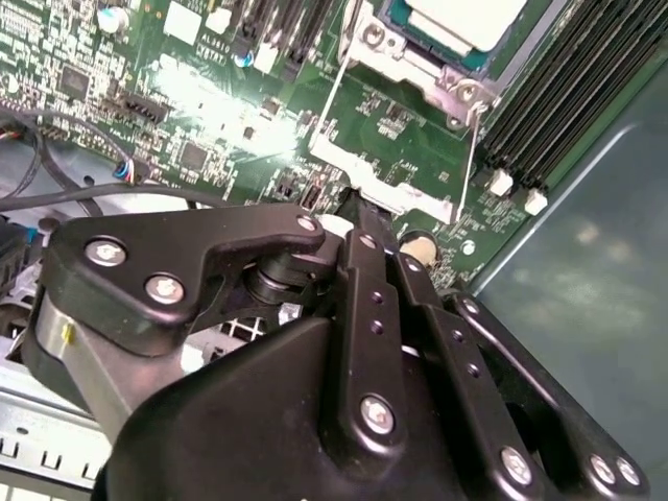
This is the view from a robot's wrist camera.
Report the depth value at the spot at pixel 472,277.
Answer: Close to 0.235 m.
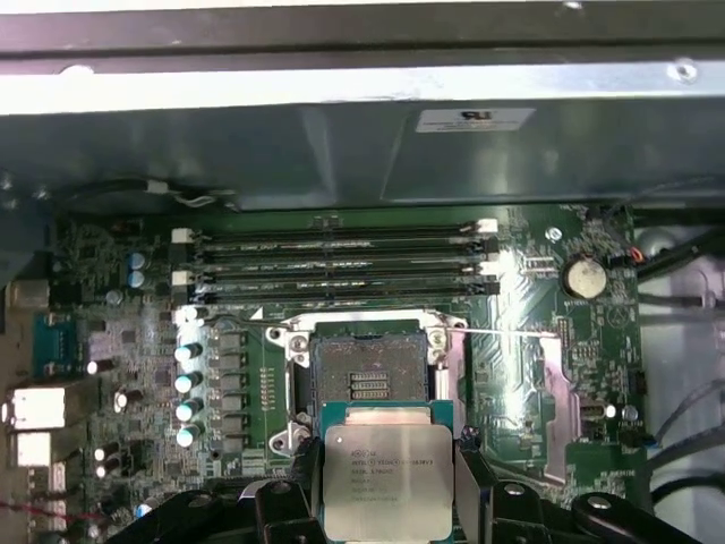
Report the depth value at the spot at pixel 560,311.
Answer: Close to 0.234 m.
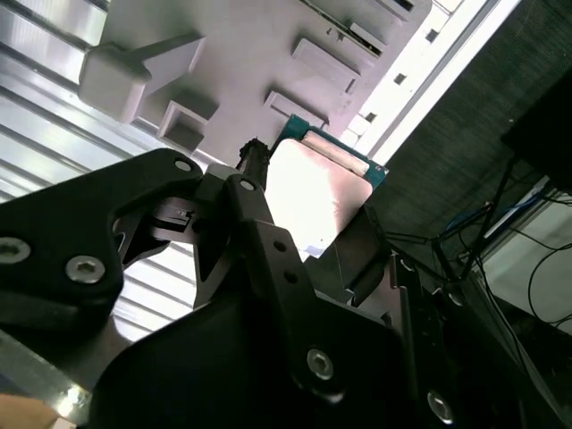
Report the depth value at the spot at pixel 479,136.
Answer: Close to 1.168 m.
